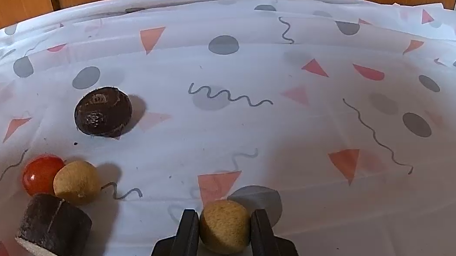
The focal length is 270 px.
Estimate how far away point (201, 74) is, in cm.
22.5
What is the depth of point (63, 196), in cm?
12.4
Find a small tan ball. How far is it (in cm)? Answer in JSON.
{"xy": [223, 230], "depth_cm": 11.0}
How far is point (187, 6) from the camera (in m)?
0.324
